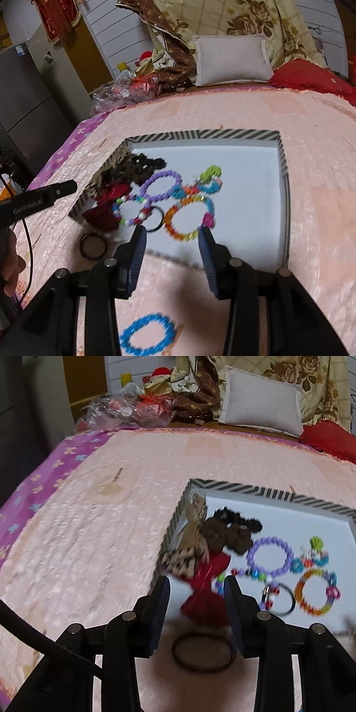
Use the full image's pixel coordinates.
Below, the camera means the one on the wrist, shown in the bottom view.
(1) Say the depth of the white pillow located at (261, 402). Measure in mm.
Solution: 629 millimeters or so.
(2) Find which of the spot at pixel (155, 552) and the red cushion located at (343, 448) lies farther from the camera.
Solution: the red cushion located at (343, 448)
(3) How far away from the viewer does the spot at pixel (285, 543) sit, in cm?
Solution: It's 23.8 centimeters away.
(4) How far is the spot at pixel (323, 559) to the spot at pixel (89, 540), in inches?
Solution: Somewhere around 14.5 inches.
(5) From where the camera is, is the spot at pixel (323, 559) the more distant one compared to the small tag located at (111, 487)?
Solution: no
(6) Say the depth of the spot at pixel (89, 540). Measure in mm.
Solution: Close to 282 millimeters.
